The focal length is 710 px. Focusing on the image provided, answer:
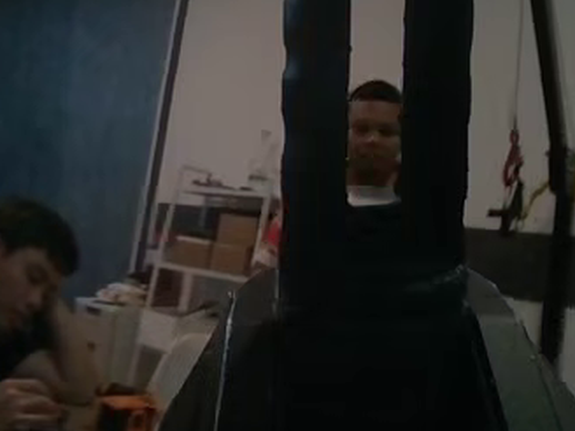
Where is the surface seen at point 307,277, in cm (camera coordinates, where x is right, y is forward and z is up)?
(0.2, 7.7, -0.7)

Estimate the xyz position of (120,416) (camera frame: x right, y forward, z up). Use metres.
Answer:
(-0.258, 1.129, -0.307)

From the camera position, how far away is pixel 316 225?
7.7cm

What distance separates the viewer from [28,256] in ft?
4.233

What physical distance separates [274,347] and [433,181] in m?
0.025

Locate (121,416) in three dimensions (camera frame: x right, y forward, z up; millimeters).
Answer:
(-255, 1128, -307)

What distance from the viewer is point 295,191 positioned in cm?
7.8

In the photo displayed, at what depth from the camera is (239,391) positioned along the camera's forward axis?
0.242 feet

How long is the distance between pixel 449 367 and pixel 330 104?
3.2 cm

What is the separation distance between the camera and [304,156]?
0.078 meters

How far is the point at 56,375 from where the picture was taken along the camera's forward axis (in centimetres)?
137.1

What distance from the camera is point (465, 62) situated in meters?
0.080

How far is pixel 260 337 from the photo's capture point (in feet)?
0.255

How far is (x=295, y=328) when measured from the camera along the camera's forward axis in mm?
78

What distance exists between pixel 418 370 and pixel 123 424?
44.14 inches
